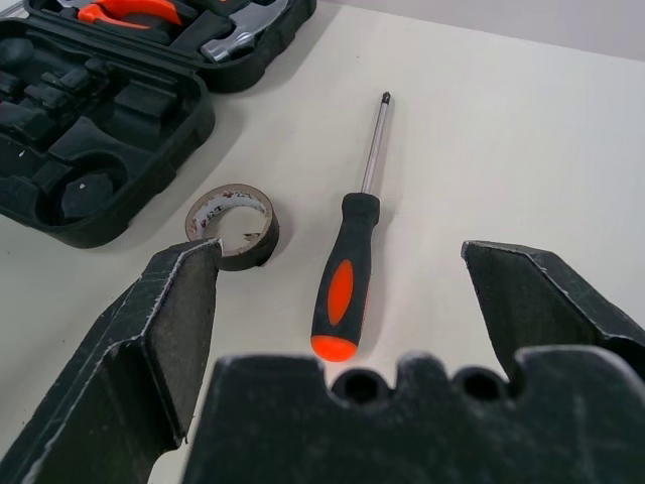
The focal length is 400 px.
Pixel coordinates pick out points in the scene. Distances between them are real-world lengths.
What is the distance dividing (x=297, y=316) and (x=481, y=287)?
0.131 meters

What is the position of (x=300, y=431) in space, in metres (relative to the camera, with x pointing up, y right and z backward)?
(-0.022, -0.002, -0.045)

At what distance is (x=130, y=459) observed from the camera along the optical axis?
0.059 m

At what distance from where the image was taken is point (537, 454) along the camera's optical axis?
0.139 ft

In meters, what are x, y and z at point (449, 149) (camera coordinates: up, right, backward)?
(0.057, 0.083, -0.248)

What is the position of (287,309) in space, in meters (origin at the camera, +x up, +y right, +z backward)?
(-0.037, -0.016, -0.215)

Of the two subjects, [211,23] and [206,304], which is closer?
[206,304]

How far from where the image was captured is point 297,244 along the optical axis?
0.233m

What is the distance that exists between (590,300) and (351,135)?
0.221 meters

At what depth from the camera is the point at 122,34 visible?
0.976 ft

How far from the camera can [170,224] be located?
0.821ft

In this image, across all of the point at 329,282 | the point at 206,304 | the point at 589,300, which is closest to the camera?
the point at 589,300

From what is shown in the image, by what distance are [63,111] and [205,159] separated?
4.43 inches

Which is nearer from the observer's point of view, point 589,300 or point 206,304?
point 589,300

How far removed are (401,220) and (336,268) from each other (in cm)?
5.3

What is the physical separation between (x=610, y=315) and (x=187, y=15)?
353mm

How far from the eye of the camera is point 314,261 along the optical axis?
8.93 inches

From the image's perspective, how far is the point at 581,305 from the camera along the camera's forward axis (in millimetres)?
63

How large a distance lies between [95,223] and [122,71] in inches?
5.36

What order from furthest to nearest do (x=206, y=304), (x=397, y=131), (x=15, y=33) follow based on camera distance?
(x=15, y=33) → (x=397, y=131) → (x=206, y=304)

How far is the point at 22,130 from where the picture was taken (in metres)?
0.270

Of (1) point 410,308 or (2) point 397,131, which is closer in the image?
(1) point 410,308

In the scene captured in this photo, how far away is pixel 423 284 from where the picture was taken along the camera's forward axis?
20.8cm
